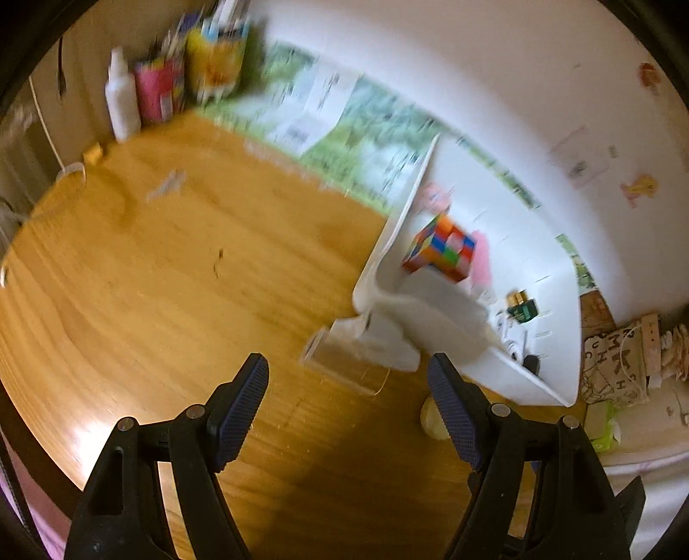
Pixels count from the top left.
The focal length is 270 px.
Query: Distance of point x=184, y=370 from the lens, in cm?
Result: The depth is 18.0 cm.
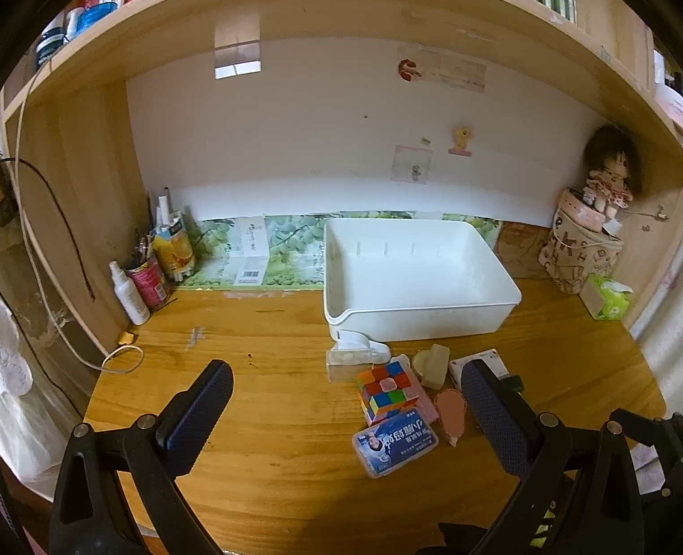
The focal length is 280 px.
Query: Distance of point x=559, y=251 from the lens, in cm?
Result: The depth is 50.7 cm.
